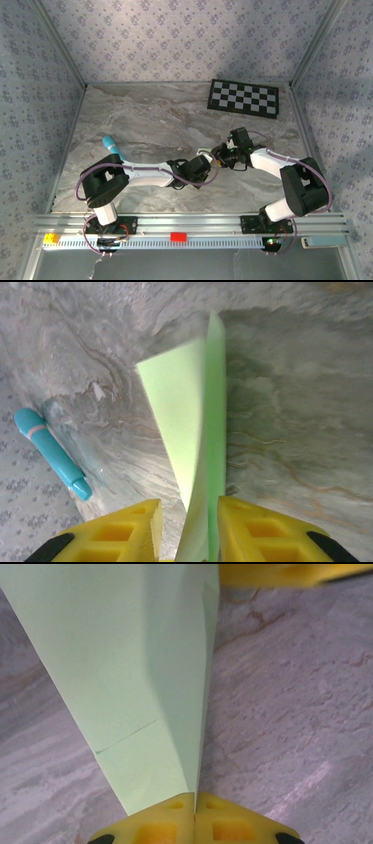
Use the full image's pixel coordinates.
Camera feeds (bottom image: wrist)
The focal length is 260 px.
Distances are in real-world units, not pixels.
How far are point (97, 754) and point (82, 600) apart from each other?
0.235ft

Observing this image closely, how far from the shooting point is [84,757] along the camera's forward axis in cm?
11.3

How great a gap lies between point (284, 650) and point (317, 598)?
0.105 feet

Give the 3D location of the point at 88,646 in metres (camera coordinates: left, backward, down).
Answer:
(0.045, -0.119, -0.026)

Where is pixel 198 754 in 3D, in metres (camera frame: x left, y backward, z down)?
(-0.005, -0.113, 0.022)

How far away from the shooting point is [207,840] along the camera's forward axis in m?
0.060

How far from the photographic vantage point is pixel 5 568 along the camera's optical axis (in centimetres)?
12.3

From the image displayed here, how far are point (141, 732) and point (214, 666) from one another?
0.146ft

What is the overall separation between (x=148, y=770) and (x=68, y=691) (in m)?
0.051

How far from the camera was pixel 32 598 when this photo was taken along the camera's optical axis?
0.122m

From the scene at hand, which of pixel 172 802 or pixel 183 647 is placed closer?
pixel 172 802

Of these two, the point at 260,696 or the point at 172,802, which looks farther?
the point at 260,696

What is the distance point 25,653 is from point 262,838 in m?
0.122

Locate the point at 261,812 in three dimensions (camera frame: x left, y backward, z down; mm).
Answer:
(-33, -112, 48)

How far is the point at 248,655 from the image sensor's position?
121 millimetres

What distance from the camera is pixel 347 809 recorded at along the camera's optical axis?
0.113 meters

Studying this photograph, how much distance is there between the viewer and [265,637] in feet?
0.400

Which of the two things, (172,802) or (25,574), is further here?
(25,574)

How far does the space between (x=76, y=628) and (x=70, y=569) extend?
29mm

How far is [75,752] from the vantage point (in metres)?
0.113

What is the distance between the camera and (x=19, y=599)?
4.79 inches
